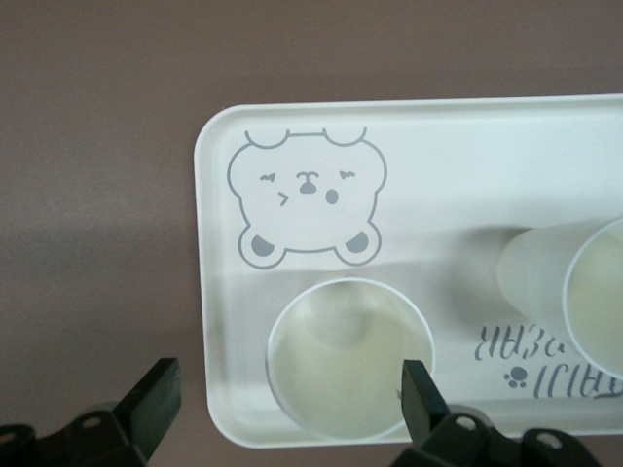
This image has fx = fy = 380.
which direction should the gripper slide sideways so it gets closer to the tray at pixel x=422, y=185? right
Toward the cup at pixel x=343, y=338, does the tray at pixel x=422, y=185 need to move up or down in the image? down
Is the cup at pixel x=343, y=338 to be moved right or left in the image to line up with the gripper, which stays still? left
